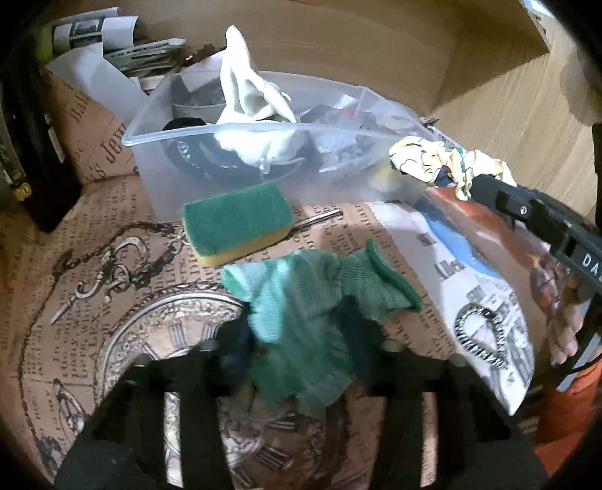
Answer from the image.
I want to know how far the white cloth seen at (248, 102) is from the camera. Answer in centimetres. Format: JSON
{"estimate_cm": 13.8}

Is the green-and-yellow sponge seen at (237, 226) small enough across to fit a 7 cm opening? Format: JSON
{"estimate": true}

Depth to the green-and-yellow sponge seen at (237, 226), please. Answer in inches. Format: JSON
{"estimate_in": 4.9}

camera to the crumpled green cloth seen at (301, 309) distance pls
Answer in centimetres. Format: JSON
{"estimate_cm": 10.3}

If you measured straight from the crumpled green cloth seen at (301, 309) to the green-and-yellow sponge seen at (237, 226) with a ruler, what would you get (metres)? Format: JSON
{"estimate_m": 0.058}

